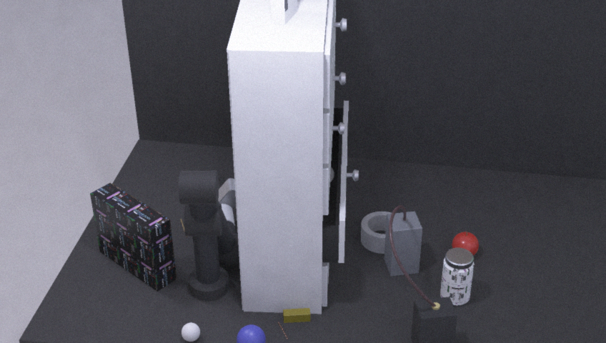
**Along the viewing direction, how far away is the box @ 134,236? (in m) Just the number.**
2.04

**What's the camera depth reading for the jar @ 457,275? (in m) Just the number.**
1.98

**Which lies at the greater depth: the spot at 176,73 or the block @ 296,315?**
spot at 176,73

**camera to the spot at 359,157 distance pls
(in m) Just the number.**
2.58

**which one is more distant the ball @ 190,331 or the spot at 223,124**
spot at 223,124

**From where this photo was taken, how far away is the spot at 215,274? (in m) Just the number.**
2.04

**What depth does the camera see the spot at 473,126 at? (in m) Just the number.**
2.46

